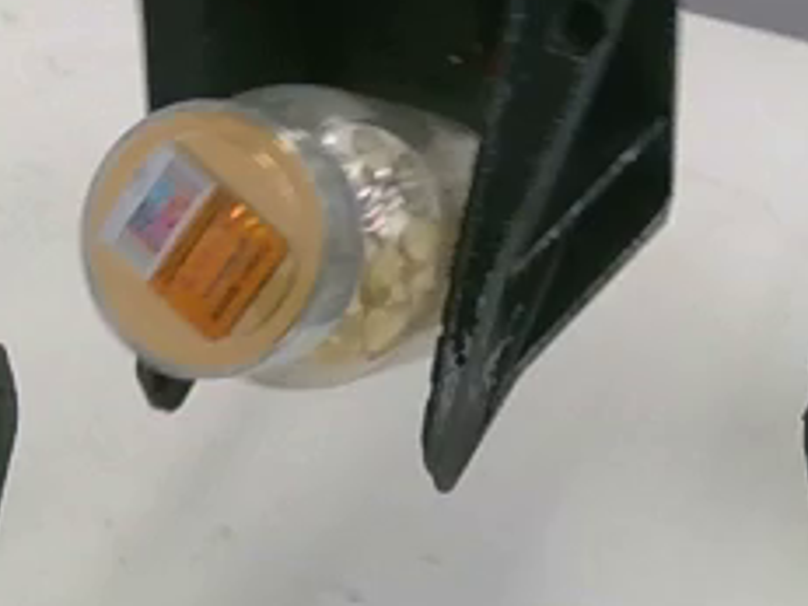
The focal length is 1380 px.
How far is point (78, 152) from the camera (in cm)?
62.1
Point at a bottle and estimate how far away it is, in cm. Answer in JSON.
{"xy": [271, 229], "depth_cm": 19.1}
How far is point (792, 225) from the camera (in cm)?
59.6
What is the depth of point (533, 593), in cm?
44.8
